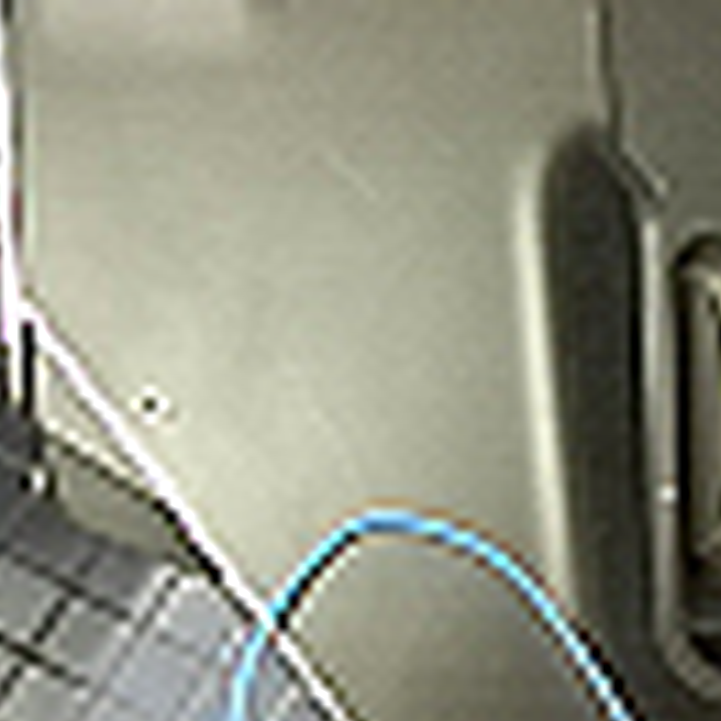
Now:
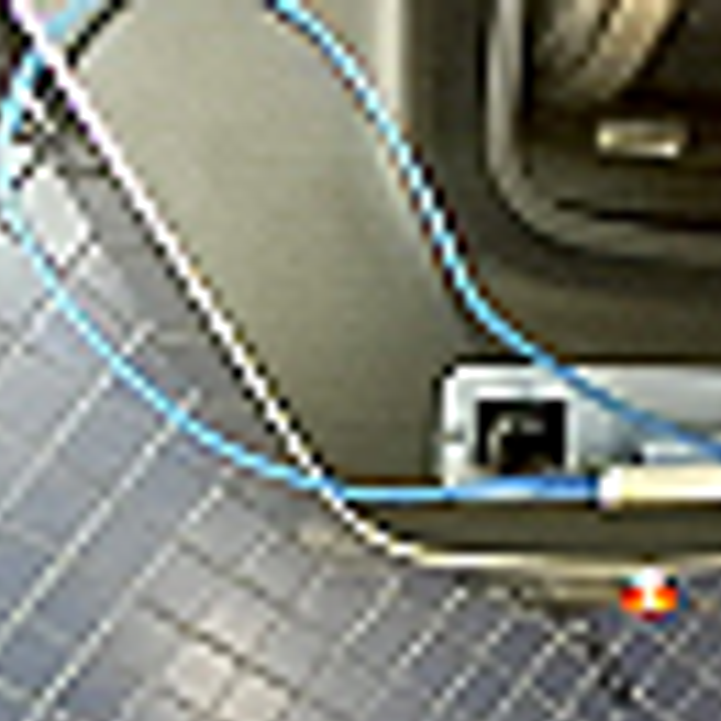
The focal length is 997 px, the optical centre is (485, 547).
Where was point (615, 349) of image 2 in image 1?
out of view
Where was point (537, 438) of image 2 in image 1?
out of view
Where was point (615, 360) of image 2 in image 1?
out of view
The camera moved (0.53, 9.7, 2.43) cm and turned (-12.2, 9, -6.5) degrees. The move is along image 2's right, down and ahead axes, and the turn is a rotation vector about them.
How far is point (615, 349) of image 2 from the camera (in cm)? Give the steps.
Match in image 1: out of view, so can't triangulate
Estimated depth ~ 40.4 cm
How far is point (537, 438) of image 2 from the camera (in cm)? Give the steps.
Match in image 1: out of view, so can't triangulate
Estimated depth ~ 39.9 cm
